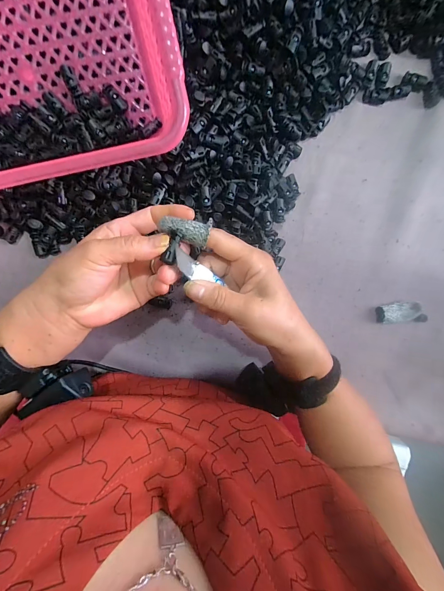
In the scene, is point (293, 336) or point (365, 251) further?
point (365, 251)

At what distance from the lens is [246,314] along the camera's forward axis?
22.8cm

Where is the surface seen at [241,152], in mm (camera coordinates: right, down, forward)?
(24, -166, 335)

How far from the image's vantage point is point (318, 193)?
0.36m

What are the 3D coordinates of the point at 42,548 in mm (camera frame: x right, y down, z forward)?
(-97, 137, 147)

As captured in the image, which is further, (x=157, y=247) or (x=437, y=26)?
(x=437, y=26)

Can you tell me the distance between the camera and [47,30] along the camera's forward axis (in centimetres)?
29.9

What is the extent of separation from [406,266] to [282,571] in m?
0.36

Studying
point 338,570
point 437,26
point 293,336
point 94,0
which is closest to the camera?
point 338,570

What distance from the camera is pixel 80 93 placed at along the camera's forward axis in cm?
30.7

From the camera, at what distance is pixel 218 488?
18.7 cm

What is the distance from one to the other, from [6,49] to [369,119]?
413 millimetres

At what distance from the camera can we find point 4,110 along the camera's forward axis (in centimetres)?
31.3

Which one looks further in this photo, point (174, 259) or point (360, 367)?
point (360, 367)

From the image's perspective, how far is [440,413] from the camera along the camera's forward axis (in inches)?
14.51

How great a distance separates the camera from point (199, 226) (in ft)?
0.76

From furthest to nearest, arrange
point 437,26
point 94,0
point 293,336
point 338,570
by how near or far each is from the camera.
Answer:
point 437,26 → point 94,0 → point 293,336 → point 338,570

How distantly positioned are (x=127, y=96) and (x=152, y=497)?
38.5cm

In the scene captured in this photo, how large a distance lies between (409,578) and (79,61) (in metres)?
0.51

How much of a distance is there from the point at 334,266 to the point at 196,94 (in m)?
0.26

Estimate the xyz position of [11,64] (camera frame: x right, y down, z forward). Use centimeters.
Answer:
(-21.7, -23.9, 30.5)

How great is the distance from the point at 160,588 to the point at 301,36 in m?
0.48

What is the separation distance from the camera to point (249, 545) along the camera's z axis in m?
0.17
